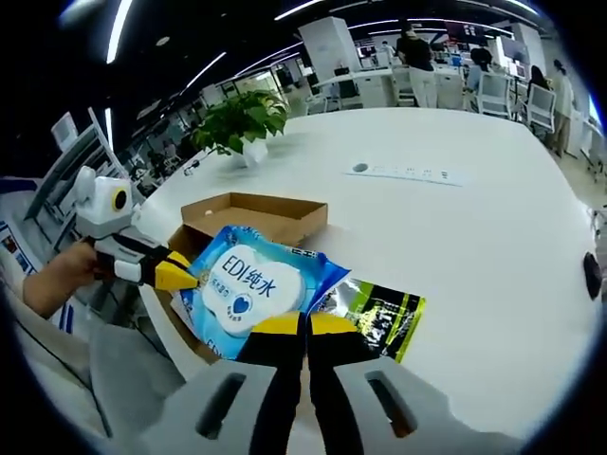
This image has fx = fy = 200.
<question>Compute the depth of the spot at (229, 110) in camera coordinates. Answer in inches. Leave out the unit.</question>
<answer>21.7</answer>
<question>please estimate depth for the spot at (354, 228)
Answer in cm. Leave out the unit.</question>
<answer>34.9</answer>
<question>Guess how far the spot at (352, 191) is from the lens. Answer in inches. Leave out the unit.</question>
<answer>16.8</answer>
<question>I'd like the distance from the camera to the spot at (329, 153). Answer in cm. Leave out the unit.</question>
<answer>59.4</answer>
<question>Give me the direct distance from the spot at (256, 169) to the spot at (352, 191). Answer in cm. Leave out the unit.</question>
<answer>41.5</answer>
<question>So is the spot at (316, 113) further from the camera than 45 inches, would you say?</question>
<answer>Yes.</answer>
